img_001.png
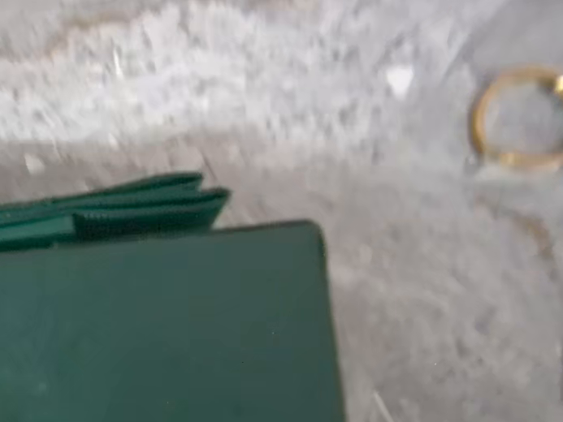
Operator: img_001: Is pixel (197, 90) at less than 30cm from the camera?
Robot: Yes.
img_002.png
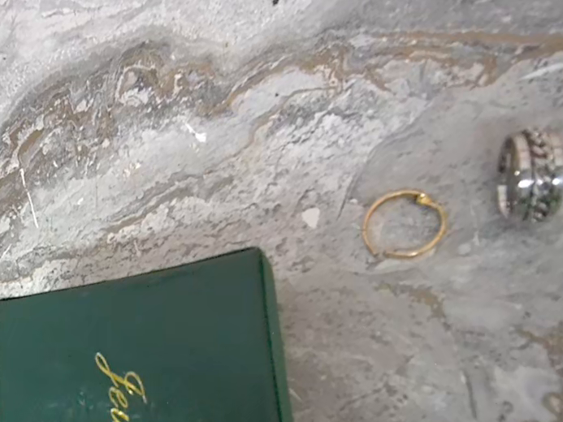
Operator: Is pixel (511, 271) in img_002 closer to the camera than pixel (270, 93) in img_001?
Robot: No.
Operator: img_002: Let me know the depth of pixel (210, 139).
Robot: 20.6cm.
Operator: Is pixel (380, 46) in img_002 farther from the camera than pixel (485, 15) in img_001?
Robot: Yes.
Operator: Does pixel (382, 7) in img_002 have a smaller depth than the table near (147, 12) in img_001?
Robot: No.
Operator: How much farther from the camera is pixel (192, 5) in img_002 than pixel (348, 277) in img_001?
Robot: 9.7cm.
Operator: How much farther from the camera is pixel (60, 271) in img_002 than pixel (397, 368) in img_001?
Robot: 7.4cm.
